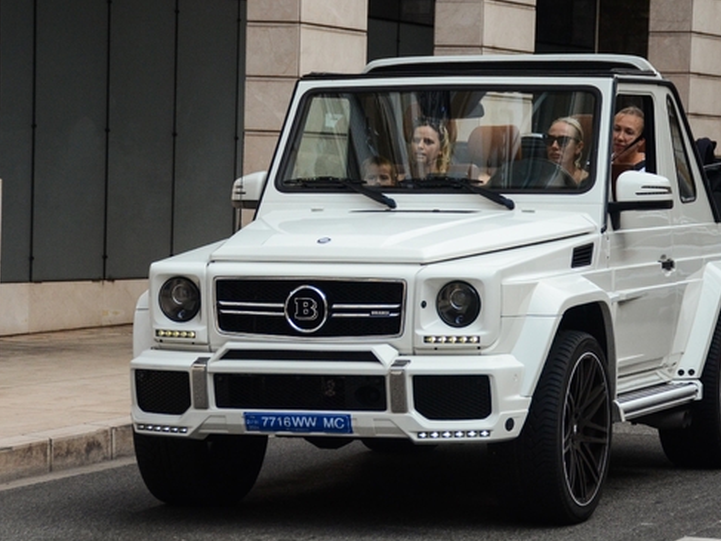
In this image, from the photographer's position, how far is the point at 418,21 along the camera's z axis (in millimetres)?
22614

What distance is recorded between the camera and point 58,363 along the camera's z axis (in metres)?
14.2

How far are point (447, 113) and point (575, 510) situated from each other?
213cm

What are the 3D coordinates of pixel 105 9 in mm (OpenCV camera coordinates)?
(-2449, -2506, 17645)

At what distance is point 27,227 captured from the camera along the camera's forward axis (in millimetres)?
16892

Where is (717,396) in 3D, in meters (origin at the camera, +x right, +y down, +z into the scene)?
(1.85, 0.65, 9.44)

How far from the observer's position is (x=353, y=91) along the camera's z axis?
906cm

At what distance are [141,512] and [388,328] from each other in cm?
176

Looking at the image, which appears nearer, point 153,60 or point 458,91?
point 458,91

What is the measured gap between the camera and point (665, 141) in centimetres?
931

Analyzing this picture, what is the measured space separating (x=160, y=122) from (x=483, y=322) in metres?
11.6

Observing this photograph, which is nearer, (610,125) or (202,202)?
(610,125)

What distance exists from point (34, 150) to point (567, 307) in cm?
1016

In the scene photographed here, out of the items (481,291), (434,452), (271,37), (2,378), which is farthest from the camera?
(271,37)

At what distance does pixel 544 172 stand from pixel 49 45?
9.39 m

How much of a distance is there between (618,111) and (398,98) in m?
1.07

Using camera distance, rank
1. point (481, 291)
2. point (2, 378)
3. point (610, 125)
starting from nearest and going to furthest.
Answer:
point (481, 291) → point (610, 125) → point (2, 378)

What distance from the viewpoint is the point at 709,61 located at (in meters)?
23.5

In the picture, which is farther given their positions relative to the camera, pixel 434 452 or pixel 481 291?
pixel 434 452

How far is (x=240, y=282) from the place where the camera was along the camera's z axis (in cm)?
757

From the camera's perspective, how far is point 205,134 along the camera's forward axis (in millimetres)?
19113

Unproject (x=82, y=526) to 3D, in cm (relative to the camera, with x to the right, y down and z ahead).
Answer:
(-122, 112, 804)

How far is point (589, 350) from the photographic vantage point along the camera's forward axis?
7.83 meters
